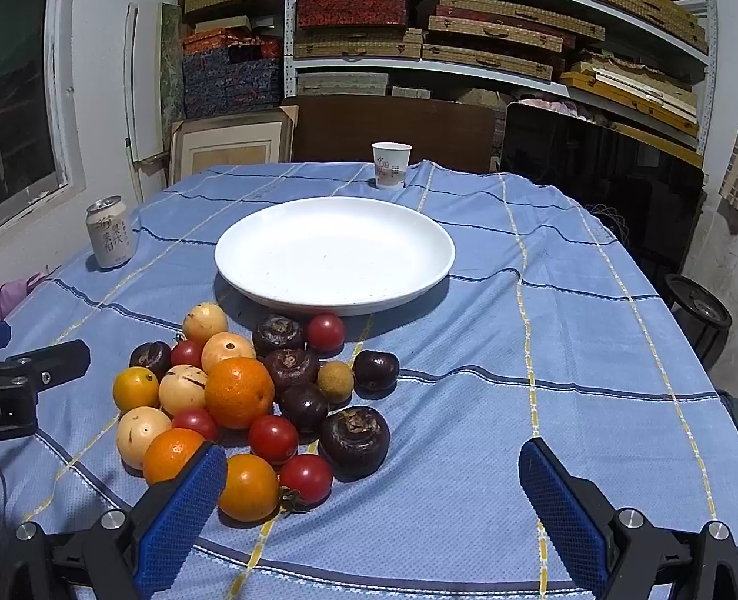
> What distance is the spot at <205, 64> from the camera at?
I'd estimate 55.3in.
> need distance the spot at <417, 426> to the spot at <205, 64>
76.5in
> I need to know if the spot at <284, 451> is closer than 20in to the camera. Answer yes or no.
Yes
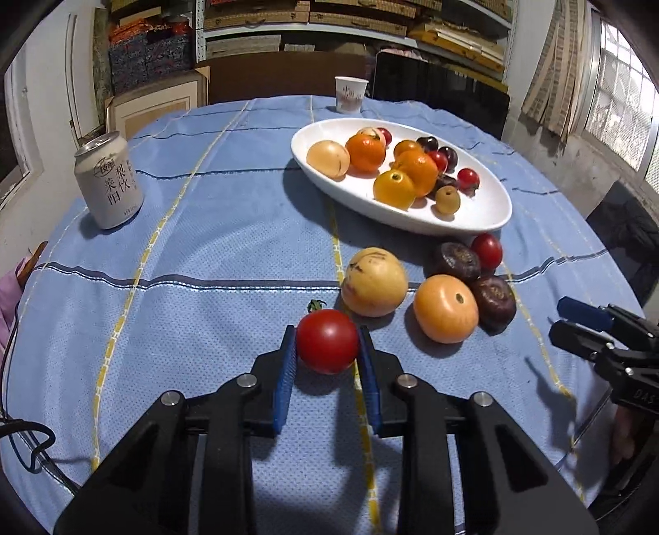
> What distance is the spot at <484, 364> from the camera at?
I'd estimate 5.3in.
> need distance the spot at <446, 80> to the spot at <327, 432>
64.8in
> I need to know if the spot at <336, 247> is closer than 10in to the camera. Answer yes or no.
Yes
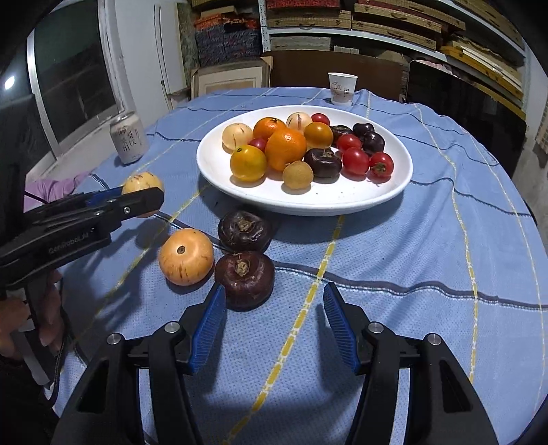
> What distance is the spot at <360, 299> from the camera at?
I'd estimate 5.3in.
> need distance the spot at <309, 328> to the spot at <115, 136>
16.2in
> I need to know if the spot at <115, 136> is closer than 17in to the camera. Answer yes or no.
Yes
